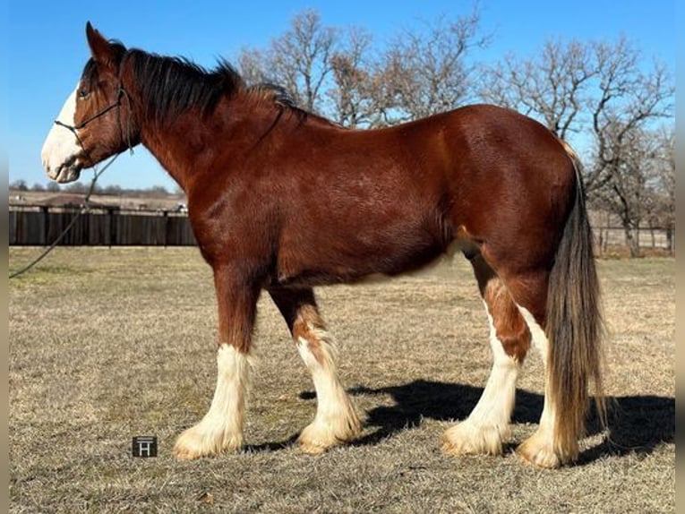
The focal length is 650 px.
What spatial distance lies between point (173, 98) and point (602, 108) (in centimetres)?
3443

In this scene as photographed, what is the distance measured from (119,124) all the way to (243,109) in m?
0.86

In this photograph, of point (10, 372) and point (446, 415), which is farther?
point (10, 372)

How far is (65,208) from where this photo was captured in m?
27.5

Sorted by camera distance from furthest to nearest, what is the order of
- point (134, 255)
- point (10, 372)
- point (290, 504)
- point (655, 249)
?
point (655, 249) → point (134, 255) → point (10, 372) → point (290, 504)

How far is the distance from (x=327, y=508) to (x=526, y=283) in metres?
1.73

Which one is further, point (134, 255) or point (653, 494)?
point (134, 255)

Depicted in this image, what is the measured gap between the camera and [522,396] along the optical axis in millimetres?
5864

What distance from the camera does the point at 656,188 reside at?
1499 inches

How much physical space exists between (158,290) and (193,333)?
5506 millimetres

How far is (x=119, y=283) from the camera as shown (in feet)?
49.3

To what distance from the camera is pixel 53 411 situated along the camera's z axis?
514 cm

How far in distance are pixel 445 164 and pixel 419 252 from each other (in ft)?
1.90

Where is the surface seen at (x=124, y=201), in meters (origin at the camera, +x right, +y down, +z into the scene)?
(-16.93, -4.34, 50.18)

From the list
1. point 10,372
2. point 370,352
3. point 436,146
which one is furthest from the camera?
point 370,352

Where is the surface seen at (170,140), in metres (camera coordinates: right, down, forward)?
(-1.20, -0.81, 4.51)

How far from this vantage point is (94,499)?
3491 mm

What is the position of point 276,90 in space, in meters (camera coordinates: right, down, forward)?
(-0.48, -1.19, 4.66)

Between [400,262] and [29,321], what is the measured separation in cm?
721

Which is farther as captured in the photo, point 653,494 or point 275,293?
point 275,293

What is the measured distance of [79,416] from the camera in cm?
505

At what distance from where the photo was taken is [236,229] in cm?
411

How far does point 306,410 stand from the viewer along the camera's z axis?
536cm
